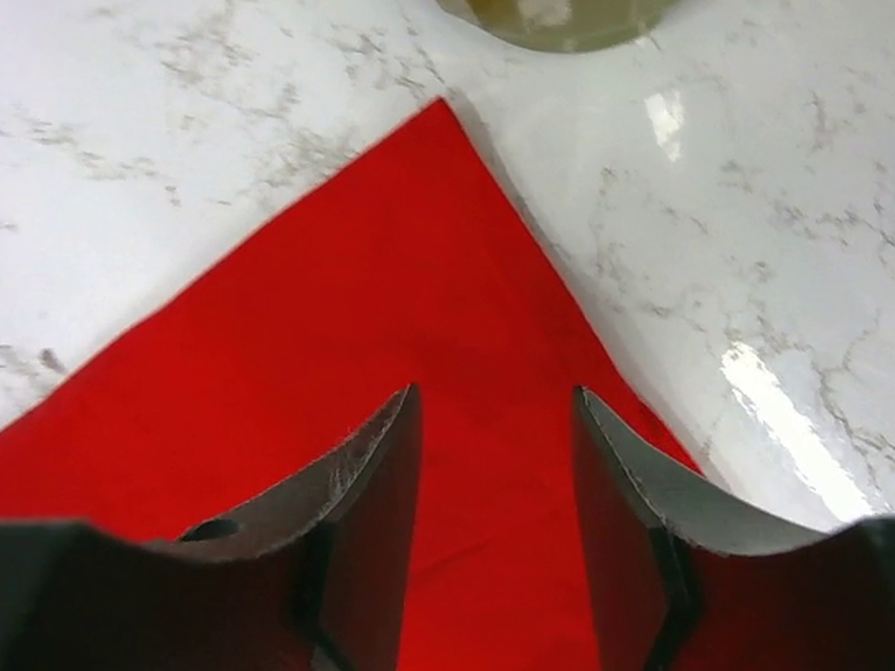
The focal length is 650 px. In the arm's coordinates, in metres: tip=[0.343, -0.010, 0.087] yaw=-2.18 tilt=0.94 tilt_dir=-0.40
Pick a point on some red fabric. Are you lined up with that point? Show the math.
Red fabric: pixel (401, 274)
Spot straight below the gripper: (555, 385)
Offset right in the picture ≈ -0.055 m
Offset up in the picture ≈ 0.039 m
Picture right, in the arm's axes = (cos(yaw), sin(yaw)) = (cos(-2.18), sin(-2.18)) = (-0.572, -0.820)
Picture up, in the arm's axes = (-sin(yaw), cos(yaw)) = (0.820, -0.572)
Move = offset right × picture right + offset up × picture up = -0.055 × (-0.572, -0.820) + 0.039 × (0.820, -0.572) = (0.063, 0.023) m
New position = tip + move = (0.343, -0.010) + (0.063, 0.023) = (0.406, 0.013) m
Distance to move = √(0.063² + 0.023²) = 0.067 m
Lined up (within 0.02 m)? 0.067 ≥ 0.02, so no
